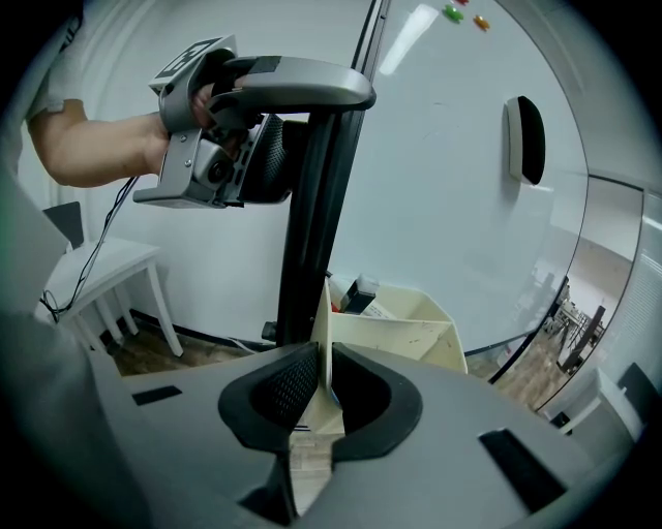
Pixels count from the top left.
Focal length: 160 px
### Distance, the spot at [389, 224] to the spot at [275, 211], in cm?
51.7 cm

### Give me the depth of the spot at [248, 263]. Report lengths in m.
0.738 m

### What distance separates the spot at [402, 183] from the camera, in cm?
62.2 cm

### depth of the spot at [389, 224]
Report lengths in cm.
67.8 cm

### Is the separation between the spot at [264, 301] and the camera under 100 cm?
Yes

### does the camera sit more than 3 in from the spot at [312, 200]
Yes

